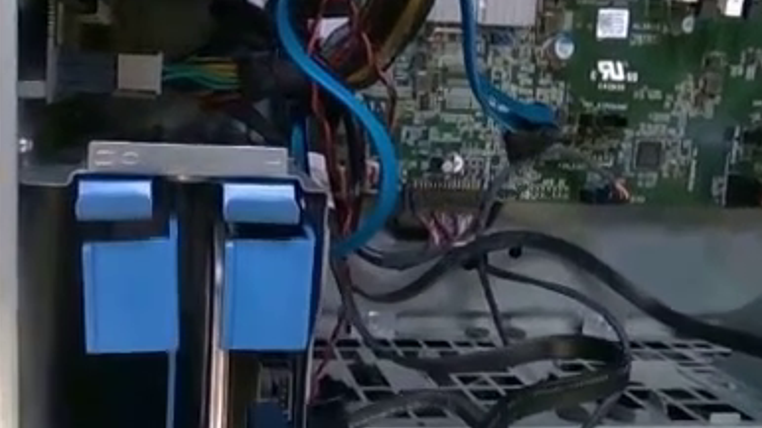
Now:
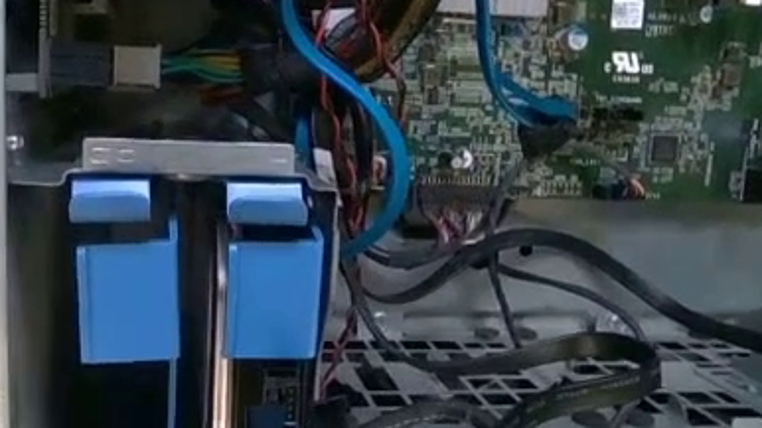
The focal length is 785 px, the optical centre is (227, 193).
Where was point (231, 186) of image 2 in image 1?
[228, 187]
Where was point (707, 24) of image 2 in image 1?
[689, 34]
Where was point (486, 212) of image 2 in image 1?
[476, 214]
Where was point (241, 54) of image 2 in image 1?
[239, 61]
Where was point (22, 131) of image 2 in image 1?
[31, 134]
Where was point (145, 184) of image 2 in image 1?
[147, 185]
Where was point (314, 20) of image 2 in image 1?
[309, 29]
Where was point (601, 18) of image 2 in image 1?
[586, 28]
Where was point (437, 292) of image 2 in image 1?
[428, 292]
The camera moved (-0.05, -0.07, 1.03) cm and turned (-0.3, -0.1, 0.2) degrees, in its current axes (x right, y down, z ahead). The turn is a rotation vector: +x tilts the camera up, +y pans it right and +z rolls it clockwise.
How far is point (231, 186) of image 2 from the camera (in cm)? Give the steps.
Match in image 1: (228, 187)
Lens distortion: small
Without the rotation = (228, 187) rotated by (0.3, 0.1, -0.2) degrees = (229, 183)
Disparity in y = 183 - 186 = -3 px, too small to triangulate
Depth: about 16.4 cm
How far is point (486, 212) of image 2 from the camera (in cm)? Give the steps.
Match in image 1: (476, 214)
Lens distortion: small
Without the rotation = (476, 214) rotated by (0.3, 0.1, -0.2) degrees = (478, 209)
Disparity in x = 478 - 486 = -8 px, too small to triangulate
Depth: about 31.0 cm
